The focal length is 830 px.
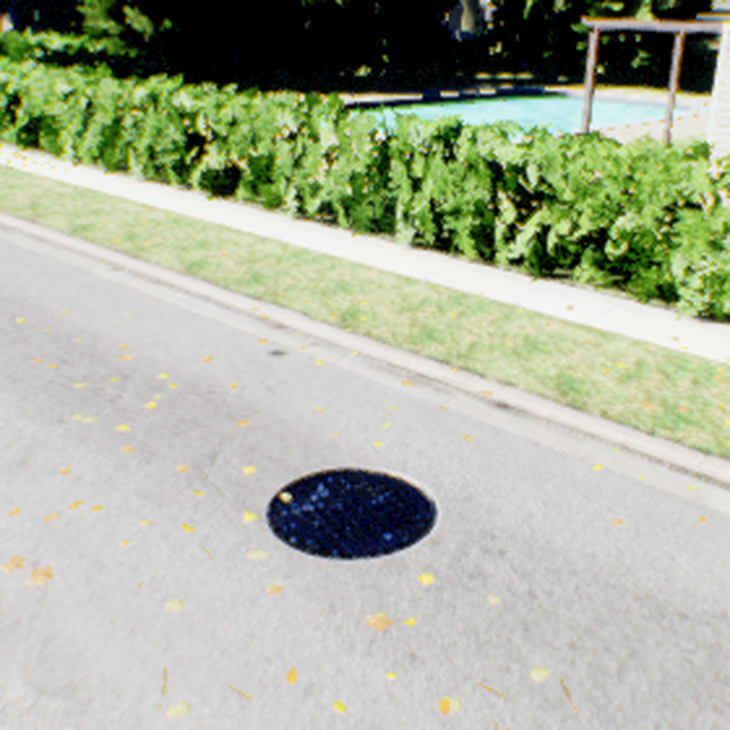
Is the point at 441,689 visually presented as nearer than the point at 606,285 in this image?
Yes

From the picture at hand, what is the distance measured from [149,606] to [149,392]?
293 centimetres

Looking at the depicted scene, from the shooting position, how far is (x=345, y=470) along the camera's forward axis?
20.3 ft

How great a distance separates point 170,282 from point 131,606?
6.03 m

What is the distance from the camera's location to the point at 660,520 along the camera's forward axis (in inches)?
219

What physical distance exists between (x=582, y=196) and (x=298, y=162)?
5.01 metres

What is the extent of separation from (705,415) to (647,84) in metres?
45.0

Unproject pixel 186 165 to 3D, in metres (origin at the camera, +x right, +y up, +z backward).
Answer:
(-3.09, 3.52, -14.94)

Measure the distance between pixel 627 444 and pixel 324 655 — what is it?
3.19 meters

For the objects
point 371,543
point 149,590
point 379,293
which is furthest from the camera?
point 379,293

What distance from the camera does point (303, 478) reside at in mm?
6071

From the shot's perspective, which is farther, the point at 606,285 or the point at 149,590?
the point at 606,285

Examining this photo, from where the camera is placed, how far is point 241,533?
543 centimetres

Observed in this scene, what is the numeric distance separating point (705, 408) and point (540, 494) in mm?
2028

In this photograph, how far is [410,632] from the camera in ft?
15.0

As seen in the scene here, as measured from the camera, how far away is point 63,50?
111ft

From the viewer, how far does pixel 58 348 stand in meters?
8.36

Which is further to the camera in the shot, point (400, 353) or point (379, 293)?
point (379, 293)

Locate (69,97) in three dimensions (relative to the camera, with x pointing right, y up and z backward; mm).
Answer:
(-6282, 5752, -18385)

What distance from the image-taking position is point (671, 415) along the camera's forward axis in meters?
6.77

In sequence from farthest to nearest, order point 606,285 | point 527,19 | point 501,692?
1. point 527,19
2. point 606,285
3. point 501,692

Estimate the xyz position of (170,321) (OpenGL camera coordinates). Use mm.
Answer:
(-2038, 464, -9094)

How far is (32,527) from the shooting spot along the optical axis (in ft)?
18.1
